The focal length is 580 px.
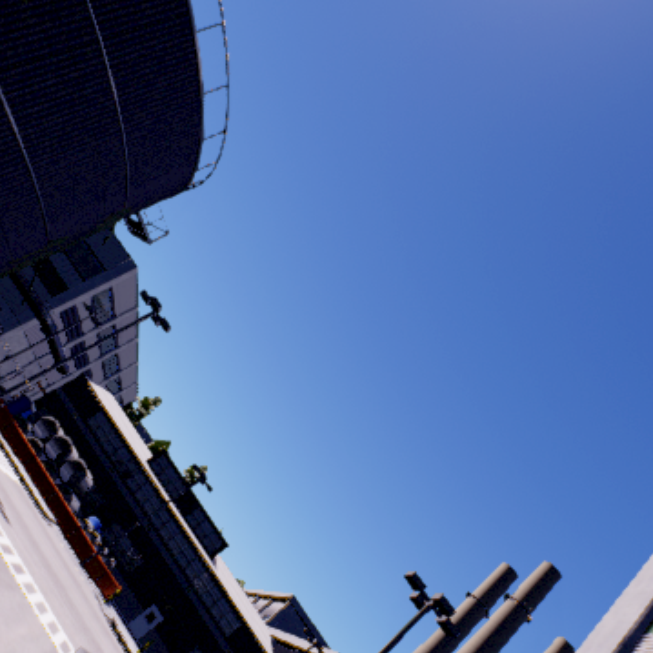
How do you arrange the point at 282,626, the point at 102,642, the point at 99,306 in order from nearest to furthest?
the point at 102,642 < the point at 99,306 < the point at 282,626

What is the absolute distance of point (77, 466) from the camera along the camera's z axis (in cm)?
4575

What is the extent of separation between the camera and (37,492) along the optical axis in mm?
38906

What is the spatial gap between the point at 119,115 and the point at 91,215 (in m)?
4.52

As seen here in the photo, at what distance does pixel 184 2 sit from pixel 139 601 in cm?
4704

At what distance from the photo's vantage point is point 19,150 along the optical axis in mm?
16379

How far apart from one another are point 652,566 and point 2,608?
14.5m

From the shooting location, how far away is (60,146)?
56.5 ft

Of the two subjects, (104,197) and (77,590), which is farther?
(77,590)

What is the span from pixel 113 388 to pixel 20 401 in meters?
26.0

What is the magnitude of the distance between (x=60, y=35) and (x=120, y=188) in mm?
5811

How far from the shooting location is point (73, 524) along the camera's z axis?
39.9 m

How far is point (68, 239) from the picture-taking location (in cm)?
2193

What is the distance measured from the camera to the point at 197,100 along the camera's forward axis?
19.6 m

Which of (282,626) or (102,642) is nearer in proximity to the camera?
(102,642)

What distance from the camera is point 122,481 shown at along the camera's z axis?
5008 cm

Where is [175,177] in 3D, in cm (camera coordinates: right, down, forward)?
(-598, -585, 2247)

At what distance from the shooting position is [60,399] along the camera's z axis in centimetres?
5110

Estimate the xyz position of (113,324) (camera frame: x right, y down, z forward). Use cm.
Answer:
(-2068, -24, 5508)

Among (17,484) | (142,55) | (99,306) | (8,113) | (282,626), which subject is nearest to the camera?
(8,113)

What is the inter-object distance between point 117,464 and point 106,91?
40415mm

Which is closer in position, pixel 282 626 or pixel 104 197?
pixel 104 197

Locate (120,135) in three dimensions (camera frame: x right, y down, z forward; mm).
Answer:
(-6682, -6170, 18430)
